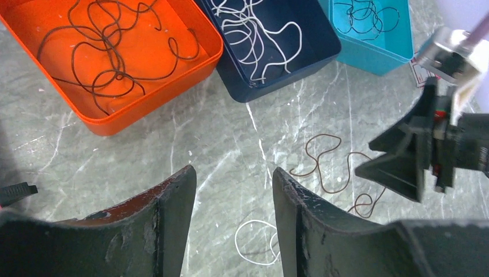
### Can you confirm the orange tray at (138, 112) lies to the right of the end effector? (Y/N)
N

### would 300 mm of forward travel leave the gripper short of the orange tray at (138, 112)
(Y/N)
N

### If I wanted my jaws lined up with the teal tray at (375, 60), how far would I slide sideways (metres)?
0.238 m to the right.

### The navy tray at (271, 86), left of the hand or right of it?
Right, as far as I can tell.

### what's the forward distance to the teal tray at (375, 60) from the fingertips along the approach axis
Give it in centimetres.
Around 31.2 cm forward.

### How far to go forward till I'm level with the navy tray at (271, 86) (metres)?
The navy tray at (271, 86) is 0.186 m ahead.

